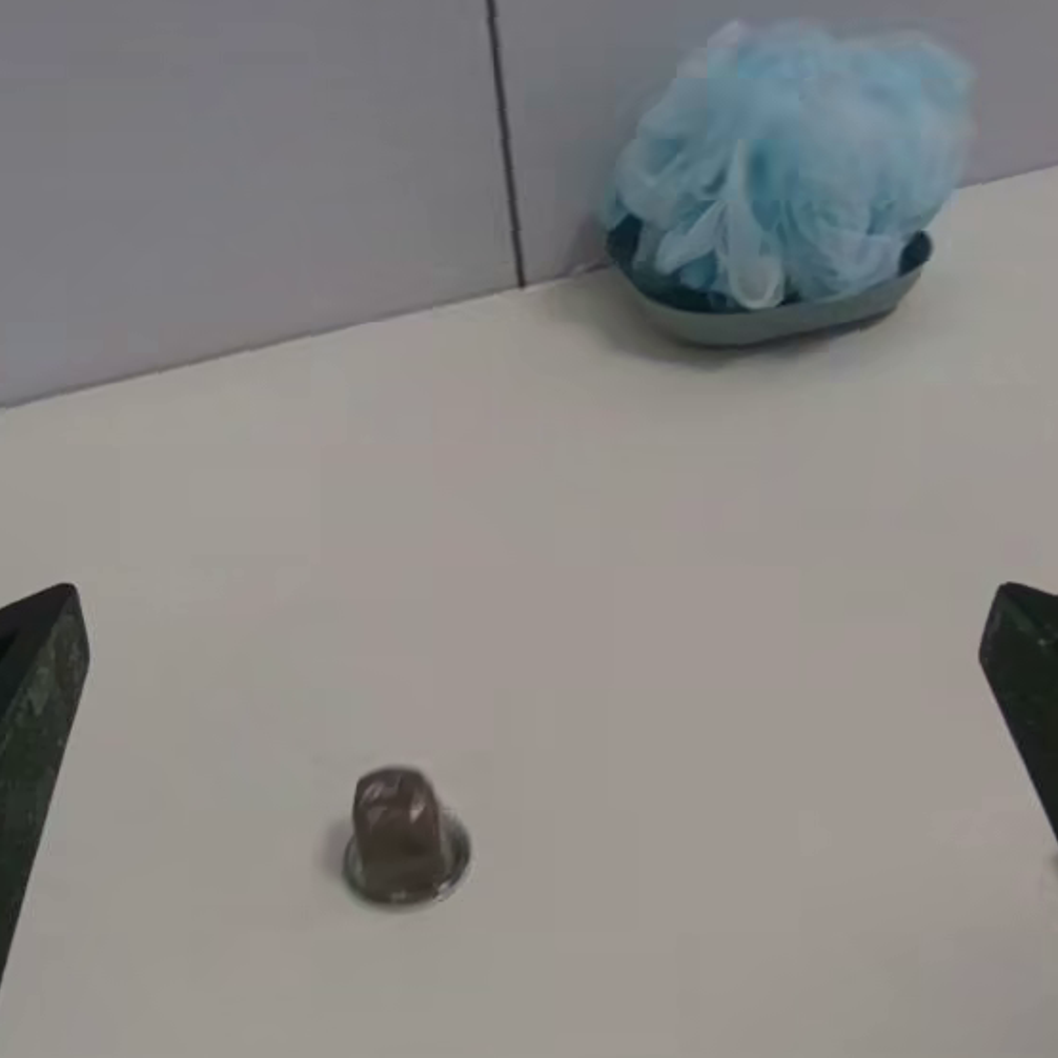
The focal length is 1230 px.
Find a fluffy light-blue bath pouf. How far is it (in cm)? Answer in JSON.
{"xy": [786, 155], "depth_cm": 47.7}
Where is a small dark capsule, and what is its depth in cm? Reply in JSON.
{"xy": [405, 839], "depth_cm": 32.0}
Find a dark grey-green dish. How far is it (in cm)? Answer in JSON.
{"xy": [782, 313], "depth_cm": 51.4}
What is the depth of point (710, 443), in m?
0.483
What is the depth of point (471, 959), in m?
0.312
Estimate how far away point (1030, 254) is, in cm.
56.2
